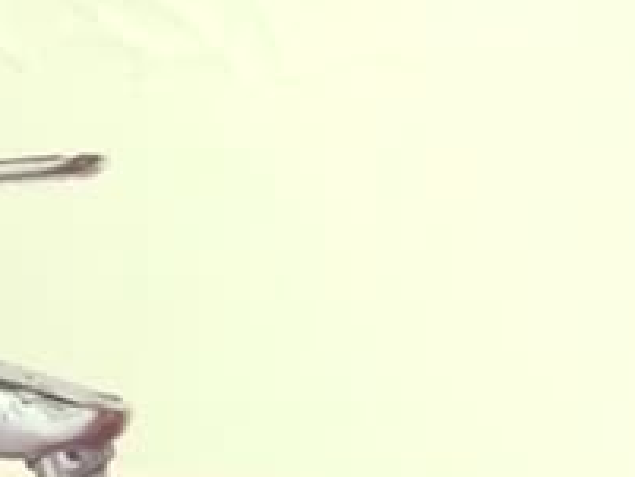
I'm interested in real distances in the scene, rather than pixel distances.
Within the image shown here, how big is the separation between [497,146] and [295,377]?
0.18m

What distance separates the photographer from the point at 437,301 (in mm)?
1122

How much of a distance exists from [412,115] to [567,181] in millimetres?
97

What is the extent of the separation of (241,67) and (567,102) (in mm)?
189

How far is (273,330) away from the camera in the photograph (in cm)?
112

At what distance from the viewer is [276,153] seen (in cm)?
111

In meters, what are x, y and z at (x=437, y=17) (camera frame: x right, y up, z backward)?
(0.07, 0.13, -1.11)

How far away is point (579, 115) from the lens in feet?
3.66

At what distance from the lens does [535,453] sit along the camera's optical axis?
1.13m

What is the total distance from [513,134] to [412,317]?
0.12 m

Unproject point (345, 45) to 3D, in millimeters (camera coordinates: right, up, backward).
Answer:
(16, 112, -1115)

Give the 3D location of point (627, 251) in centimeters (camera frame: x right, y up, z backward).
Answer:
(18, -1, -112)

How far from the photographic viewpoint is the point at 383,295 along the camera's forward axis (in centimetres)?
112

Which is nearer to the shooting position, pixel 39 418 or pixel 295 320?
pixel 39 418

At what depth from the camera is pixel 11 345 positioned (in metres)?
1.12

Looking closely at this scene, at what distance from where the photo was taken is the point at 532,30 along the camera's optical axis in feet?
3.66

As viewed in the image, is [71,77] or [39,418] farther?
[71,77]

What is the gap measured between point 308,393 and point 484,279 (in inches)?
4.9

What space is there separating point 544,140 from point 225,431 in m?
0.25

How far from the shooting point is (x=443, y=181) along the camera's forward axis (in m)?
1.12
